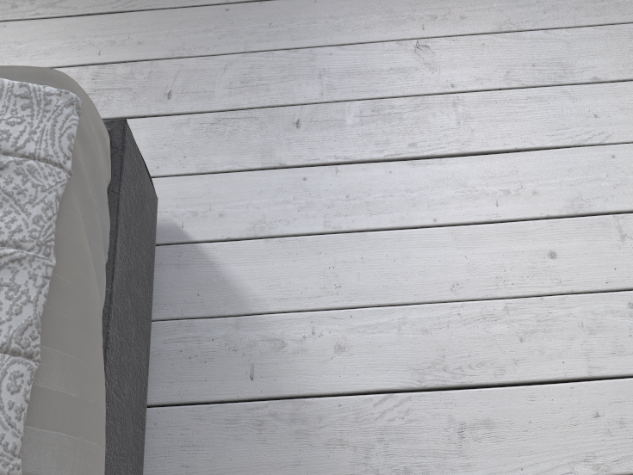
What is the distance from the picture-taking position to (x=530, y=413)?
1.41 metres

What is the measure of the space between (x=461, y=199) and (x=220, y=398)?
651 millimetres

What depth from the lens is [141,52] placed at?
1.87m

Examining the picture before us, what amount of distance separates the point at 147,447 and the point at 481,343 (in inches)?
25.7

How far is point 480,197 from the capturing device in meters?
1.63

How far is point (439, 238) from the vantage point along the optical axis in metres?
1.58

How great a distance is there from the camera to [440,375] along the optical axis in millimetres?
1441

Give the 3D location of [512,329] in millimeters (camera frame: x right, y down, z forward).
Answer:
(376, 176, 1483)

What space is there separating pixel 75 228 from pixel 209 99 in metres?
0.79

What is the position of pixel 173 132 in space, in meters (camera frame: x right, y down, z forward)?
(-0.33, -0.24, 1.74)

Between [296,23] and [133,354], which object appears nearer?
[133,354]

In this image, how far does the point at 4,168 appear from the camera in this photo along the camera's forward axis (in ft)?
3.30

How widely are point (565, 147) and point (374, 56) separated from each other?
1.61 feet

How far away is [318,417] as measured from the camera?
4.63 ft

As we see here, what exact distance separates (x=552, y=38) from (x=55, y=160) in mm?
1277

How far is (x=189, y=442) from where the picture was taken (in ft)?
4.58

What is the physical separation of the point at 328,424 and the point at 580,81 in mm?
984

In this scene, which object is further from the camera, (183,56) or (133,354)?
(183,56)

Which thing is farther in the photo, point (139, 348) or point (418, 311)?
point (418, 311)

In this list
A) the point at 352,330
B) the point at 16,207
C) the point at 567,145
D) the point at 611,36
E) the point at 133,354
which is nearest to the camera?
the point at 16,207

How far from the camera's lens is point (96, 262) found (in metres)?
1.12

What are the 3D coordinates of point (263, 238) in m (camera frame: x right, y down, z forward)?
(-0.11, 0.00, 1.61)

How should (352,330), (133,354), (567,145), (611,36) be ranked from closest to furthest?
(133,354), (352,330), (567,145), (611,36)
